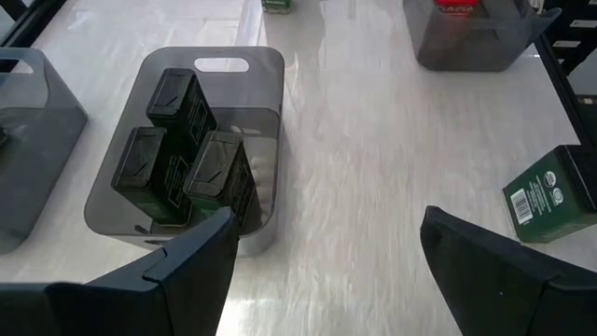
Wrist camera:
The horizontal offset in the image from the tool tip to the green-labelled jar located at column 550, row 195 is 197 mm right.
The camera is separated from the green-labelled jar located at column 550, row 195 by 248 mm.
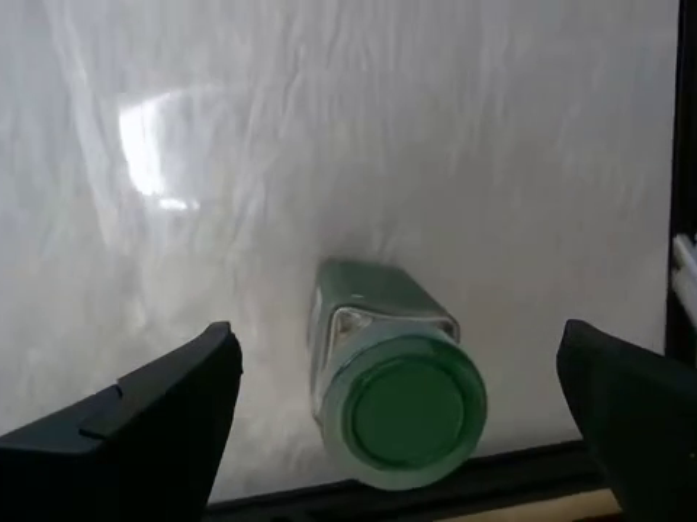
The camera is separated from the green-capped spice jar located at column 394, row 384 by 138 mm.
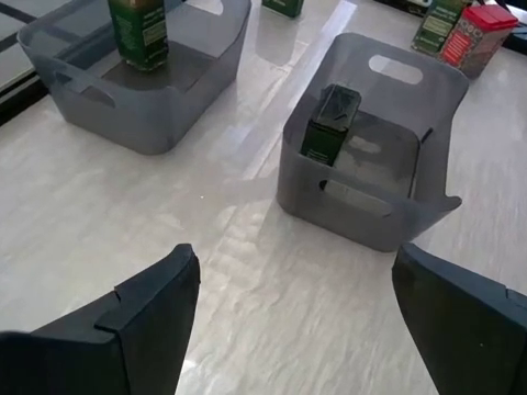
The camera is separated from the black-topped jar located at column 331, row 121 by 273 mm.
